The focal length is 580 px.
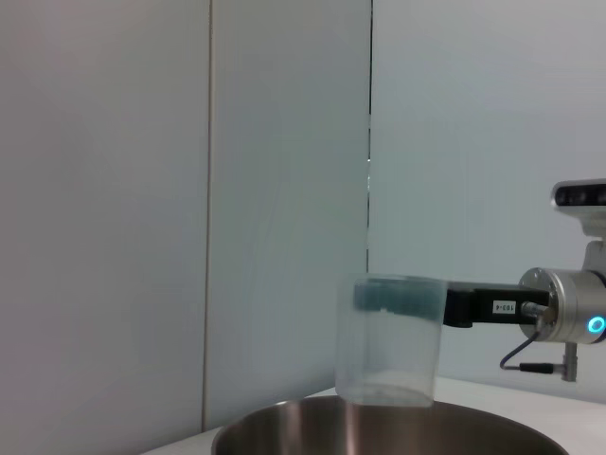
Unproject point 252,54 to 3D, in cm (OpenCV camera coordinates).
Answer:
(-5.6, -22.1, 72.8)

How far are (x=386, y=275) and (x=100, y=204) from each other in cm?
54.8

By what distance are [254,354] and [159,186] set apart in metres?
0.260

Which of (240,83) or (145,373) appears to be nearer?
(145,373)

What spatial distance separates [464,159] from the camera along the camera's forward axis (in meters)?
0.892

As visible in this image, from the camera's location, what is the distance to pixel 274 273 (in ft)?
2.531

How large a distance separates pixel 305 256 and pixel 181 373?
27.0 centimetres

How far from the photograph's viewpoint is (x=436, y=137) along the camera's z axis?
92.0cm

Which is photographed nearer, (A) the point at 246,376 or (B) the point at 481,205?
(A) the point at 246,376

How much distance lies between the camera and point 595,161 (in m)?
0.788

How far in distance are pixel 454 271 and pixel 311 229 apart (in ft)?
0.783

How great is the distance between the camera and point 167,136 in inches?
24.16

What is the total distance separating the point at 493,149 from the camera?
86.7 centimetres

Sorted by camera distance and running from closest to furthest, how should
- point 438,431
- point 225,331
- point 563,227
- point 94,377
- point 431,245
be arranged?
point 438,431 → point 94,377 → point 225,331 → point 563,227 → point 431,245

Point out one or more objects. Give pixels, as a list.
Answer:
- cup (390, 339)

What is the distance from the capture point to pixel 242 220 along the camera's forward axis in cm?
71.7

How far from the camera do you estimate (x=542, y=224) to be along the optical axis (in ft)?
2.711

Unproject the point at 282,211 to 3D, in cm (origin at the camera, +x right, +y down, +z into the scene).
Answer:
(-1.9, -2.5, 78.6)
